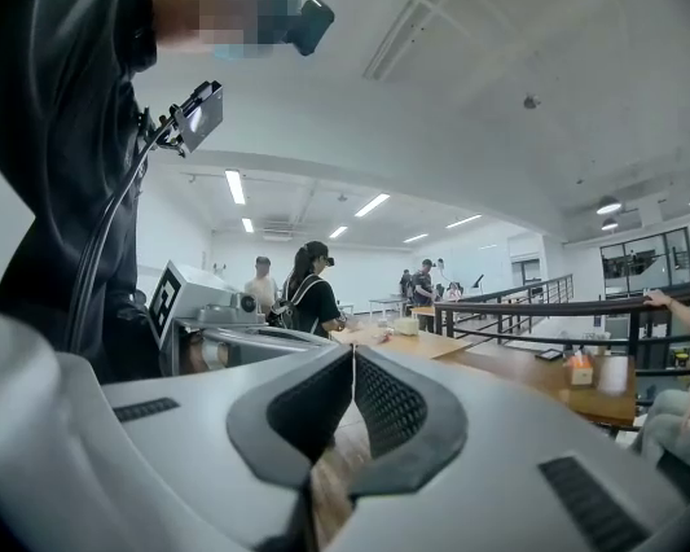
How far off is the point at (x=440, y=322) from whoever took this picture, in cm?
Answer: 185.9cm
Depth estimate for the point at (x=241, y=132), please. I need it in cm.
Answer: 121.1cm
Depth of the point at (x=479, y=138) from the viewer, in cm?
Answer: 213.7cm
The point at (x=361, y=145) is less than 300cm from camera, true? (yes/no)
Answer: Yes
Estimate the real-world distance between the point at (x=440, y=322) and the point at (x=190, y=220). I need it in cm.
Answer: 615.8cm
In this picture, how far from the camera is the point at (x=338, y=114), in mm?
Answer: 1488mm
